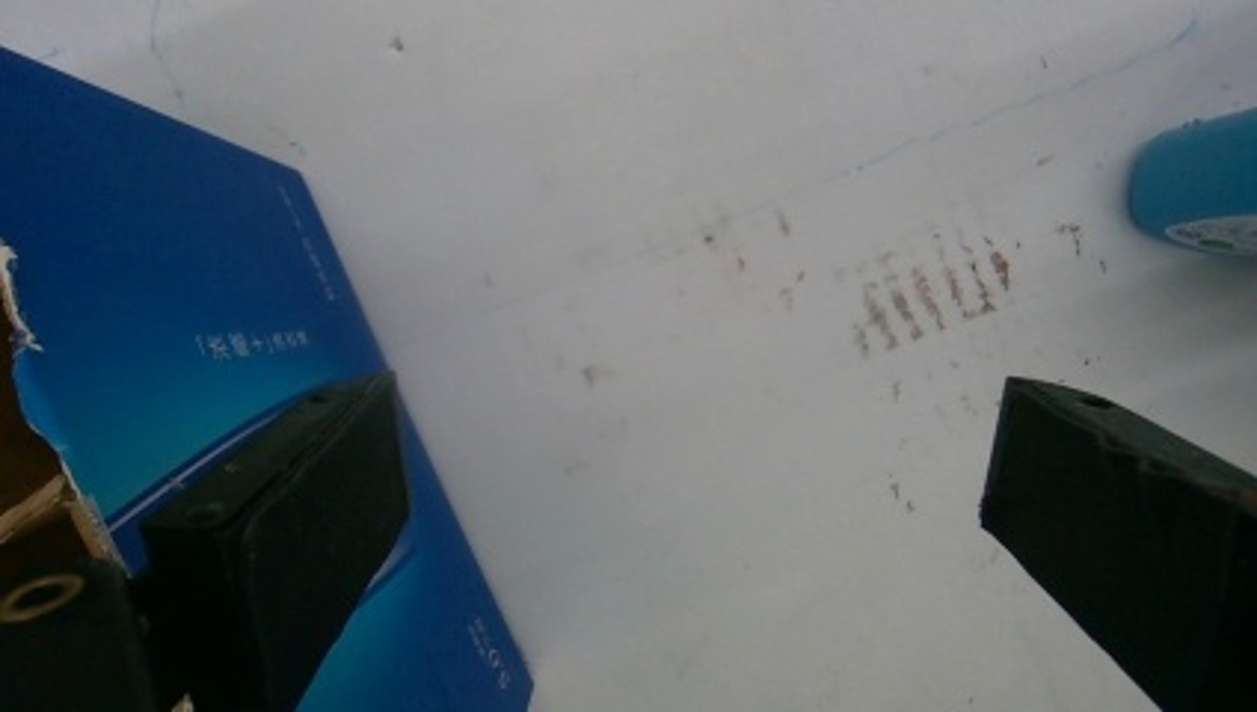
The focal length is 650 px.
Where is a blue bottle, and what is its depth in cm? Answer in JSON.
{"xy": [1193, 179], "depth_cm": 23.5}
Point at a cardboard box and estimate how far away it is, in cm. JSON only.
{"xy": [185, 312], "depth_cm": 15.9}
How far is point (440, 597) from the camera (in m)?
0.237
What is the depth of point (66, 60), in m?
0.261
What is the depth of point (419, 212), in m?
0.268
